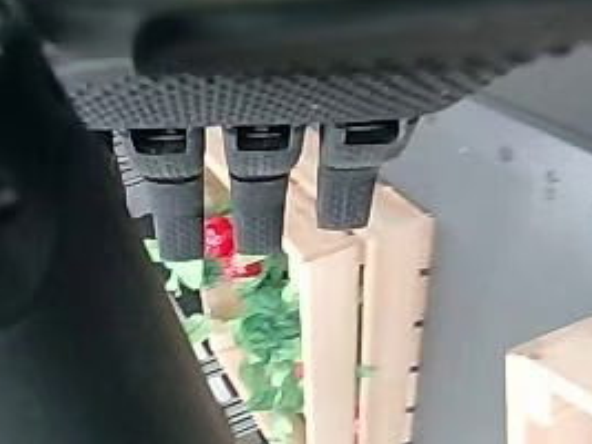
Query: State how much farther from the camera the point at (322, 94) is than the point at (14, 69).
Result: about 26 mm
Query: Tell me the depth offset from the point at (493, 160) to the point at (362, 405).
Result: about 163 mm
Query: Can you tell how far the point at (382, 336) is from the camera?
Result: about 698 mm
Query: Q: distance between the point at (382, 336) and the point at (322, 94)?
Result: about 639 mm
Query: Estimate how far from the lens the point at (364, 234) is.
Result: about 656 mm
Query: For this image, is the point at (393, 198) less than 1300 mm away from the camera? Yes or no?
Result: yes
